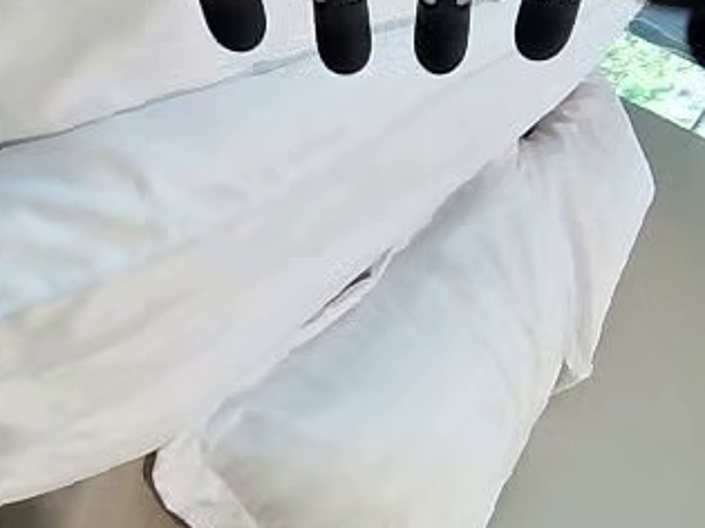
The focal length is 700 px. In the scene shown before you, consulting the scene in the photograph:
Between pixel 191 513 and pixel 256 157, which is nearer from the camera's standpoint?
pixel 256 157

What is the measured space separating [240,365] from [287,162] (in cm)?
14.5

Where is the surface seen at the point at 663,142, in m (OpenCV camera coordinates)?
(0.508, -0.199, 1.081)

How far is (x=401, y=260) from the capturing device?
0.586 m

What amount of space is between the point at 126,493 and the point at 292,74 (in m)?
0.272

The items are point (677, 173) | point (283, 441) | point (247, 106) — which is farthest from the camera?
point (677, 173)

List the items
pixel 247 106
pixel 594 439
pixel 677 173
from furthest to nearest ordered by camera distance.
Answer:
pixel 677 173
pixel 594 439
pixel 247 106

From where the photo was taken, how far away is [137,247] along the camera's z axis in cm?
30.1

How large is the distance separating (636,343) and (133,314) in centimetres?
74.0

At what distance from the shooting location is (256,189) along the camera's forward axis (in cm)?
35.4

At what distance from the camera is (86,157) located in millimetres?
281

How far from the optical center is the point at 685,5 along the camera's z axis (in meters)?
0.068

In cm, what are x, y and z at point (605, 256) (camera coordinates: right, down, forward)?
(31.1, -0.9, 82.9)

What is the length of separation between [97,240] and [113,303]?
0.120 ft

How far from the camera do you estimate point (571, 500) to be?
31.08 inches

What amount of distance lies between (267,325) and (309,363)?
5.6cm

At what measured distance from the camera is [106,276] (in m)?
0.295

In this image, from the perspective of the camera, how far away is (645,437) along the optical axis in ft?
2.722

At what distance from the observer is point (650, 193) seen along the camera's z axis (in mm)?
941

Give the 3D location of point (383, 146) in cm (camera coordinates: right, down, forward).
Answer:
(2.1, -7.7, 45.4)

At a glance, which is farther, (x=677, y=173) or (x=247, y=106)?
(x=677, y=173)

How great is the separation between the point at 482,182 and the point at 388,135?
0.275 metres

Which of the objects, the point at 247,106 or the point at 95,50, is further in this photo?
the point at 247,106
